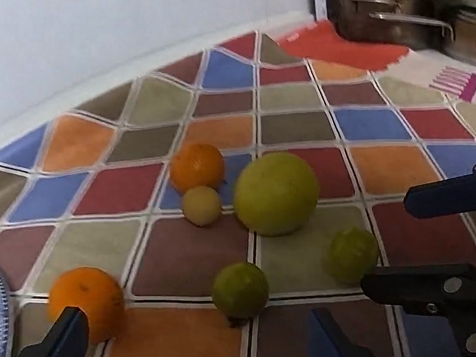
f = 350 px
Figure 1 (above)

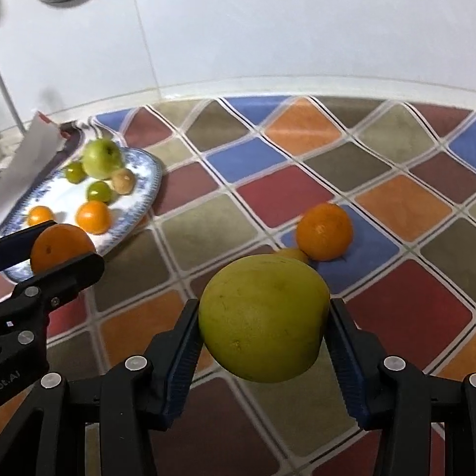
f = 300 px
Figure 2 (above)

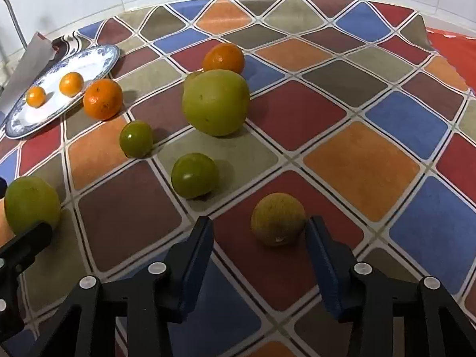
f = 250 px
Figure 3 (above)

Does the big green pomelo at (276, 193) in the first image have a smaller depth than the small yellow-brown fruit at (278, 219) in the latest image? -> No.
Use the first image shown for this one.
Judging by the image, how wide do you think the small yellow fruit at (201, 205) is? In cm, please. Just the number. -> 2.6
